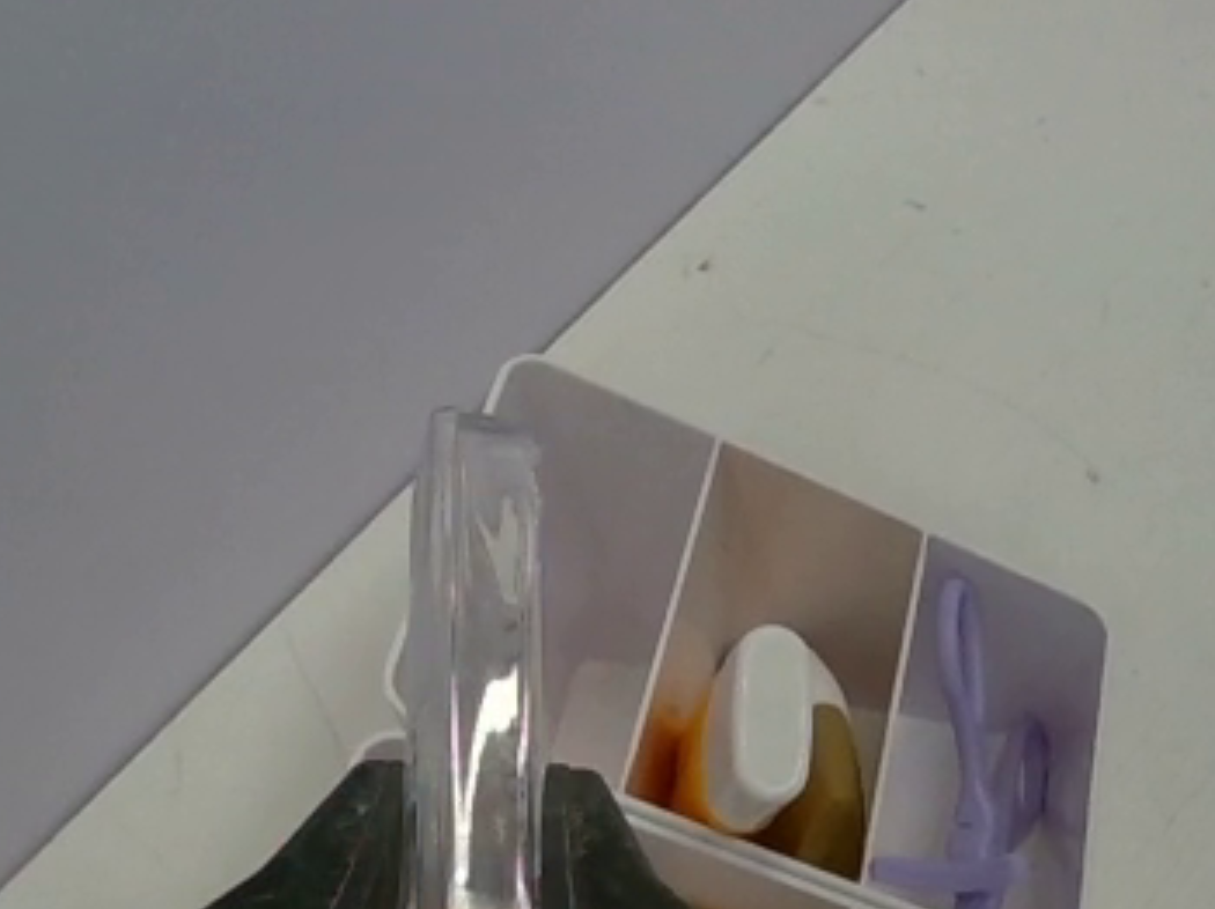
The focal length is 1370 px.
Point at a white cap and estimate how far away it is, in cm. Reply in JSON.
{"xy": [768, 688], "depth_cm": 25.2}
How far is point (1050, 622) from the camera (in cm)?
33.2
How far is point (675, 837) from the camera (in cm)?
27.4
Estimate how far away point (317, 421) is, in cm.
41.3
